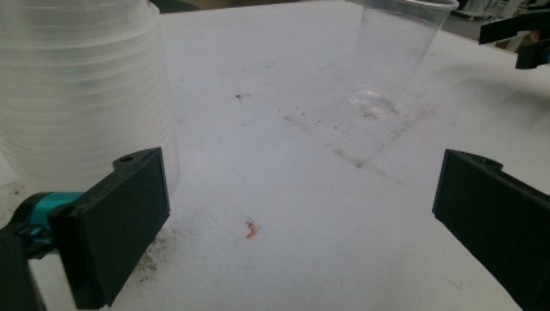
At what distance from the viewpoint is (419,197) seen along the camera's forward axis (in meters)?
0.18

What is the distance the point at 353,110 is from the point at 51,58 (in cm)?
22.1

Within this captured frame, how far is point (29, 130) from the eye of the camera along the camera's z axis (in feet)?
0.33

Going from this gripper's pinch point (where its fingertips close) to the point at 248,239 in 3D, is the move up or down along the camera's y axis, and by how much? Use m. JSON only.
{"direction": "down", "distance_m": 0.035}

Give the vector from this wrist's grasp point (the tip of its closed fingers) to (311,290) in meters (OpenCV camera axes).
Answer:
(0.007, 0.053, 0.012)

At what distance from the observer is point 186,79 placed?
0.26 meters

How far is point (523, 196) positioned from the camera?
6.5 cm

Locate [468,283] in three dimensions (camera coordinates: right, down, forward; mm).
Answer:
(96, 63, 139)

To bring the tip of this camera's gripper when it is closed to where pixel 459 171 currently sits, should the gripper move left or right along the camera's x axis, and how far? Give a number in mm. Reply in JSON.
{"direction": "right", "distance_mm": 47}

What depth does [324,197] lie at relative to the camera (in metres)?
0.17

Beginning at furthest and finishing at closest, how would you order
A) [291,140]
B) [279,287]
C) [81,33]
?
[291,140] > [279,287] > [81,33]

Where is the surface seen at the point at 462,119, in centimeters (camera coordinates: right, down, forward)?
(18.1, -3.5, 27.1)

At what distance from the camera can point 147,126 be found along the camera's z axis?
0.12 meters

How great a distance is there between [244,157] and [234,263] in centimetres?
7.6

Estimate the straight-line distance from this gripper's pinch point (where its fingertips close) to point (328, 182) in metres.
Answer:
0.07

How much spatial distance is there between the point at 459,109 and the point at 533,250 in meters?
0.27

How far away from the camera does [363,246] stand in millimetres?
147

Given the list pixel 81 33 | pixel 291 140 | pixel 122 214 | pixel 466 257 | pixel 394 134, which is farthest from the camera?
pixel 394 134

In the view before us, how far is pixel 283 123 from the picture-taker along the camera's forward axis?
8.91 inches

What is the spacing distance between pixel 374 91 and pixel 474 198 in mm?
201

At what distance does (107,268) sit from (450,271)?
15.4 centimetres

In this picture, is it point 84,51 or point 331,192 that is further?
point 331,192

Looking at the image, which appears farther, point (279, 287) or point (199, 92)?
point (199, 92)

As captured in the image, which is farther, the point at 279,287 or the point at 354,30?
the point at 354,30

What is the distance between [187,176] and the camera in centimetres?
16.9

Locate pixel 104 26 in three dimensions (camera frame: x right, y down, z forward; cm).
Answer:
(-5.6, -4.2, 9.1)

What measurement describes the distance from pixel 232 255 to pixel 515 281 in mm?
104
